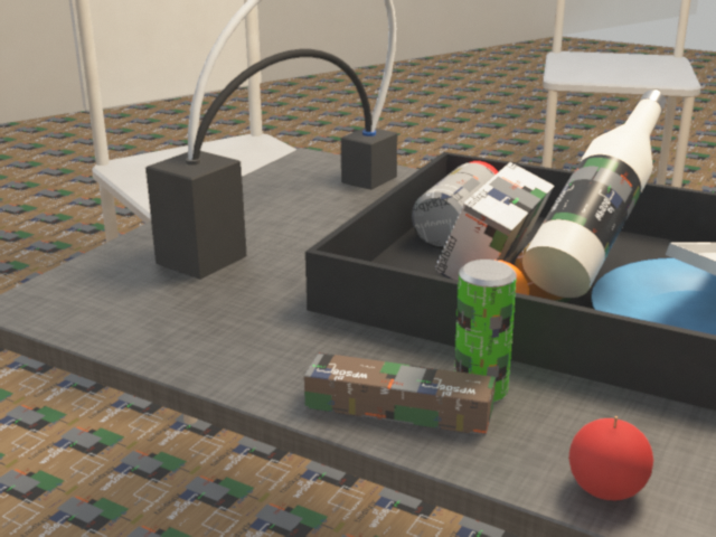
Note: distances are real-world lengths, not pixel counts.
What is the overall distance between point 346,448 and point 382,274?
23.3 centimetres

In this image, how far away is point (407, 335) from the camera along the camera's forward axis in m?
1.031

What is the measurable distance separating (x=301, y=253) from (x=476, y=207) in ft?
0.882

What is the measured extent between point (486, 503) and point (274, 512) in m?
0.986

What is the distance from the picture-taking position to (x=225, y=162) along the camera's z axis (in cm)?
115.4

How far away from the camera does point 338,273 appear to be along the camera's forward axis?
1043 mm

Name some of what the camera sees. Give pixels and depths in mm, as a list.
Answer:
- bottle [594,205]: 990 mm
- can [486,321]: 862 mm
- box [495,220]: 1059 mm

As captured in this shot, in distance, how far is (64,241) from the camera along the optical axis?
2.834m

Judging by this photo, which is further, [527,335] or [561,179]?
[561,179]

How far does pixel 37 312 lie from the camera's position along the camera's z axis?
108.5cm

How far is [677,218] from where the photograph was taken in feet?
4.068

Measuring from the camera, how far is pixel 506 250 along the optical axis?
1104mm

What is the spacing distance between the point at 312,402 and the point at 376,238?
1.153ft

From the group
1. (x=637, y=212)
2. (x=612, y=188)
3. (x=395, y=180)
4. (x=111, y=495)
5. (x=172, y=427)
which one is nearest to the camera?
(x=612, y=188)

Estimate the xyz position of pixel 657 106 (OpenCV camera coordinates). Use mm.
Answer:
(357, -193, 1116)

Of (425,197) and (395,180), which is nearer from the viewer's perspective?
(425,197)

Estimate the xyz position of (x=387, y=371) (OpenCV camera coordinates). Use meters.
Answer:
(0.028, 0.099, 0.891)

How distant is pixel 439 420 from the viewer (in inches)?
34.07
